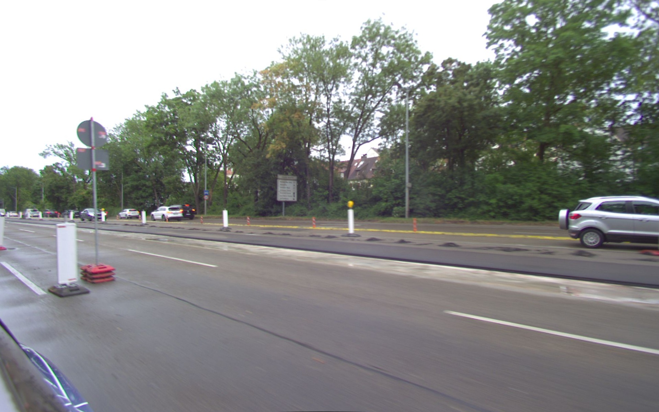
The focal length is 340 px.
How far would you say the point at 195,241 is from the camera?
1717 cm

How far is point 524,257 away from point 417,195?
57.3ft

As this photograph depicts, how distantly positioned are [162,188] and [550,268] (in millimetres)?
62357

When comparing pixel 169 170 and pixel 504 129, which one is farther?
pixel 169 170

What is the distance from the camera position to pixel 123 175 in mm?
60212

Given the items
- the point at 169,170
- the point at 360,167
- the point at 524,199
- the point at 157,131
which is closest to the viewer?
the point at 524,199

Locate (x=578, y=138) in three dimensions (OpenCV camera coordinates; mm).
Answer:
(14059, -3590, 18977)

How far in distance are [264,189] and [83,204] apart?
62136 mm

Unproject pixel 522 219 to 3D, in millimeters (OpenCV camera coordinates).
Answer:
(12488, 889, 21578)

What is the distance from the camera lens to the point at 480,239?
1415cm

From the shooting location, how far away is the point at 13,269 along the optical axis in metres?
9.42

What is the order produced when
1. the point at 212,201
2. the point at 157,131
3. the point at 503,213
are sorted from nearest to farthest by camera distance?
the point at 503,213, the point at 157,131, the point at 212,201

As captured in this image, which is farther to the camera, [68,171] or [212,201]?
[68,171]

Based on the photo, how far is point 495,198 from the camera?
22709mm

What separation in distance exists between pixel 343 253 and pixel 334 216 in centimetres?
2001

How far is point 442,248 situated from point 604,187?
14445 millimetres

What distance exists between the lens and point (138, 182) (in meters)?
57.6

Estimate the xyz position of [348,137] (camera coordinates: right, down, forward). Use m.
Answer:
(2.35, -6.47, 34.04)

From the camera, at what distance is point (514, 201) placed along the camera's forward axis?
22.0 metres

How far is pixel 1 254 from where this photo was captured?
44.4 feet

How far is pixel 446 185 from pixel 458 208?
5.83ft

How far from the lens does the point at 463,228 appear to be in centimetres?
2131

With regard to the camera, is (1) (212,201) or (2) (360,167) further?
(2) (360,167)
